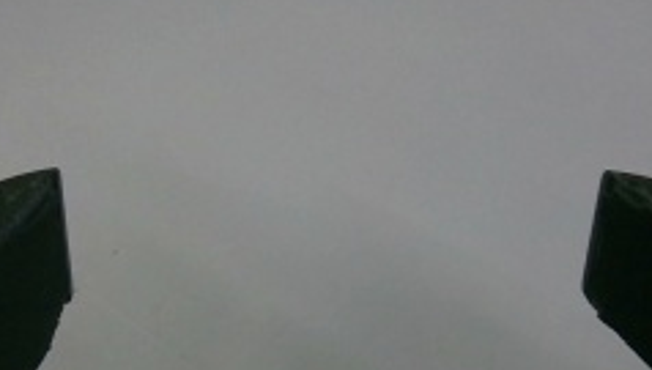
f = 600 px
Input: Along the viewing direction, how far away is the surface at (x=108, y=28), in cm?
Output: Estimated at 25 centimeters.
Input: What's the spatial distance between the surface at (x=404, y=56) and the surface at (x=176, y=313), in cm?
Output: Looks like 14 centimeters.
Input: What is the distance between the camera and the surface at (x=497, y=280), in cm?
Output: The camera is 20 centimeters from the surface at (x=497, y=280).
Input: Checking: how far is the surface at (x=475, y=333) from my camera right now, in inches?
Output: About 8 inches from the camera.
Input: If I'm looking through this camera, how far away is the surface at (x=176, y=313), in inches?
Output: Around 7 inches.
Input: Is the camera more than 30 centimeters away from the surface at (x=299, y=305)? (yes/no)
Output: No
